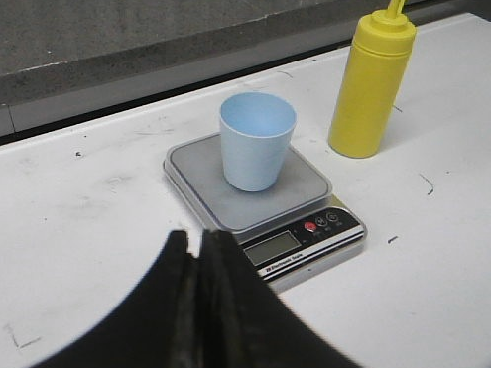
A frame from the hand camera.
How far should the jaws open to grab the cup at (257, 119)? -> Maybe 6.5 cm.
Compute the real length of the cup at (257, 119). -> Probably 10.0 cm.
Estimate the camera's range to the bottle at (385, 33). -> It's about 50.9 cm away.
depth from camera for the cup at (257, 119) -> 50.7 cm from the camera.
